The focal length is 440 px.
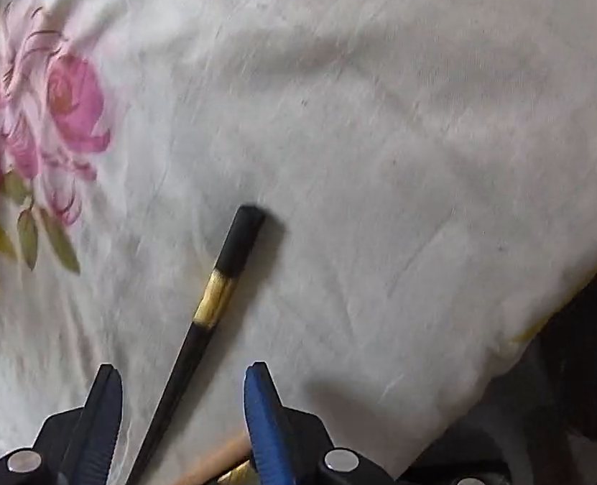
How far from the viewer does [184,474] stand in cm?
16.4

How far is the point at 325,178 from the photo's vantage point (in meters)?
0.114

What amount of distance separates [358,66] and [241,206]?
51 millimetres

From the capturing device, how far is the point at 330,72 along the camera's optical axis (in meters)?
0.106

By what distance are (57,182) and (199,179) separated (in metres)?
0.065

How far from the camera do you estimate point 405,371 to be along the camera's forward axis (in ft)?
0.391

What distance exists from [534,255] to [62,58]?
162 mm

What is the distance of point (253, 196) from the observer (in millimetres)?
123

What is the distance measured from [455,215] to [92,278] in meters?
0.129

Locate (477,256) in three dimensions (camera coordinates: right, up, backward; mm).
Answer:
(45, -3, -105)

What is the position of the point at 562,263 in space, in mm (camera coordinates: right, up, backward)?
(68, -4, -97)

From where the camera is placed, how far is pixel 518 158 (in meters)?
0.096

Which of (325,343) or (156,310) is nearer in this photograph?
(325,343)

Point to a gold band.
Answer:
(207,312)

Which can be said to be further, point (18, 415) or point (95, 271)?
point (18, 415)

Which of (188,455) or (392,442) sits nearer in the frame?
(392,442)

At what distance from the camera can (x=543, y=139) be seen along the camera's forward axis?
0.092 metres

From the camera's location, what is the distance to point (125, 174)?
13.8 cm
